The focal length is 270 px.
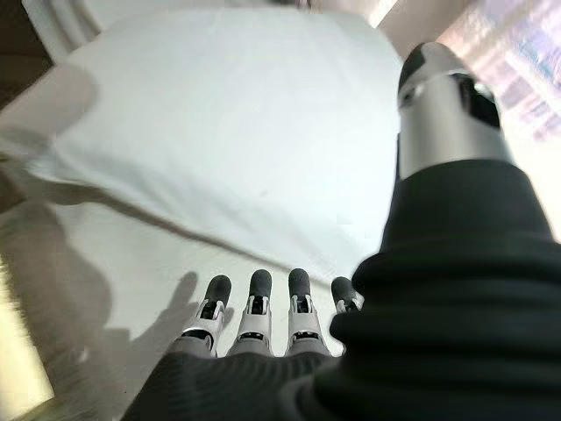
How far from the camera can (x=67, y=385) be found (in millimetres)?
257

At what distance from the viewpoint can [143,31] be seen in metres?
0.37

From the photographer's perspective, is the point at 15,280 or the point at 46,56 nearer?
the point at 15,280

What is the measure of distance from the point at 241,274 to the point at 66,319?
17.9cm

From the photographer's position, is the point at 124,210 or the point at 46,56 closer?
the point at 124,210

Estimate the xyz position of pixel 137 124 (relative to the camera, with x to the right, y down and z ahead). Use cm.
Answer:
(-14.9, -9.8, 29.7)

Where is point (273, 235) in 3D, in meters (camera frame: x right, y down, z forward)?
(-0.001, 0.023, 0.297)

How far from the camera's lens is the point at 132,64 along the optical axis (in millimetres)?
338

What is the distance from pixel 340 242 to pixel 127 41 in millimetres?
377

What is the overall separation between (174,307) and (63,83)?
0.28 m

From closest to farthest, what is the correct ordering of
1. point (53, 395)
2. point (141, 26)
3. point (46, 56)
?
point (53, 395)
point (141, 26)
point (46, 56)

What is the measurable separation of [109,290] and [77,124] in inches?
7.01

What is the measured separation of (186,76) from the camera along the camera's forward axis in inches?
13.83

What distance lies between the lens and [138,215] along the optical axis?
308mm

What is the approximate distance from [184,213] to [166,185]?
3.4cm

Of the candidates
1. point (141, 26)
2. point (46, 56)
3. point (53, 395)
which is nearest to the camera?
point (53, 395)

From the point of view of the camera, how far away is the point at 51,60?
516mm

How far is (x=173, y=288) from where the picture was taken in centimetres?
28.7

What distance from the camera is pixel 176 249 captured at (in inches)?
11.71

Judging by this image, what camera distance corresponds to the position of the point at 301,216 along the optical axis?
310mm

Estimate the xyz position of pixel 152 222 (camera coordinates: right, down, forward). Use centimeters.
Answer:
(-13.7, 0.9, 30.5)

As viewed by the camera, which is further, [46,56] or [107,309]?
[46,56]

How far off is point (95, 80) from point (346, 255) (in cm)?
35.9
